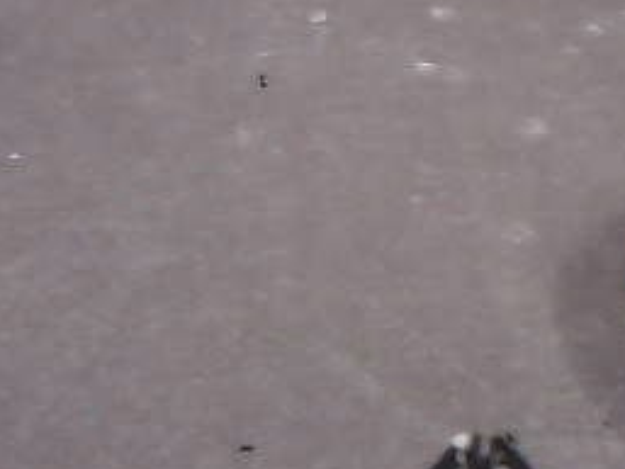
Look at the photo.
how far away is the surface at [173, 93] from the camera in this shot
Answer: Depth: 51.1 centimetres.
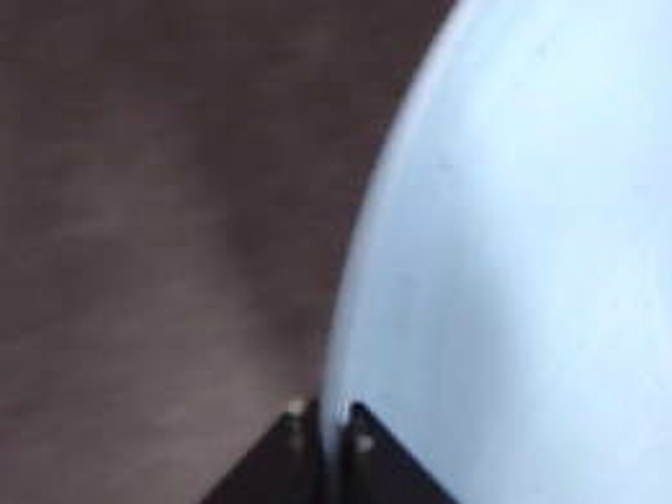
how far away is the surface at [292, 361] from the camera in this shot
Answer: Depth: 27.1 centimetres.
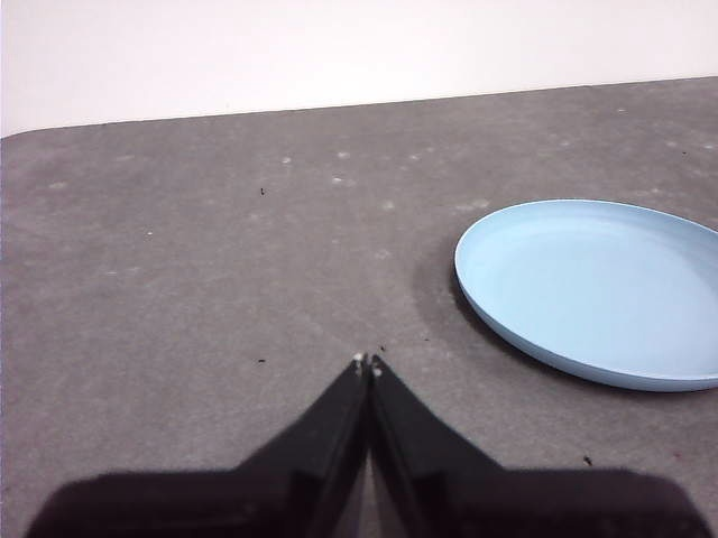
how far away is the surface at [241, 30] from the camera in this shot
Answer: Depth: 68.6 centimetres.
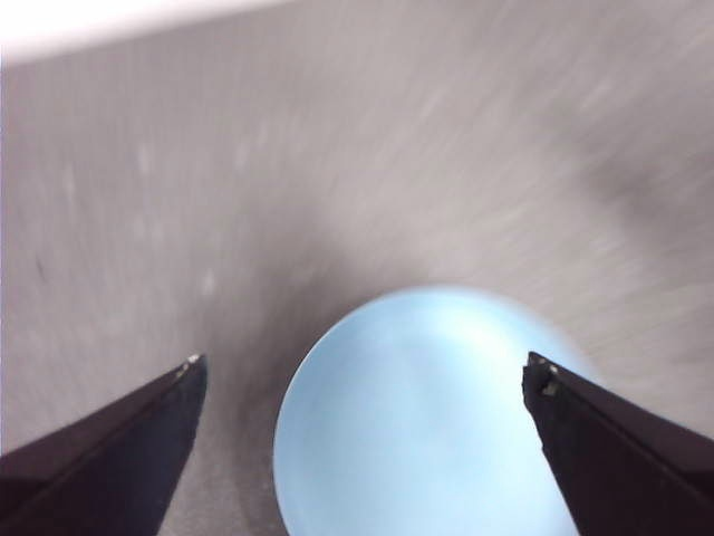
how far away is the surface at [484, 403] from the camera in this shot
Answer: Depth: 33.9 centimetres.
